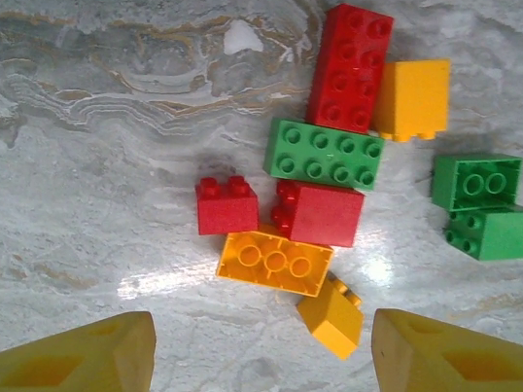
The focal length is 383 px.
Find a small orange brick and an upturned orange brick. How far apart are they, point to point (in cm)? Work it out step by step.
Small orange brick: pixel (330, 316), depth: about 22.8 cm
Upturned orange brick: pixel (274, 261), depth: about 22.6 cm
Gap across the image: about 4.8 cm
Depth gap = 22.8 - 22.6 = 0.2 cm
Total distance = sqrt(gap across the image^2 + depth gap^2) = sqrt(4.8^2 + 0.2^2) = 4.8 cm
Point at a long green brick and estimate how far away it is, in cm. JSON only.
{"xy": [324, 155], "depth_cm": 21.3}
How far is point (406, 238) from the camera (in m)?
0.26
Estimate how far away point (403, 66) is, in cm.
19.7
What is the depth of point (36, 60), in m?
0.19
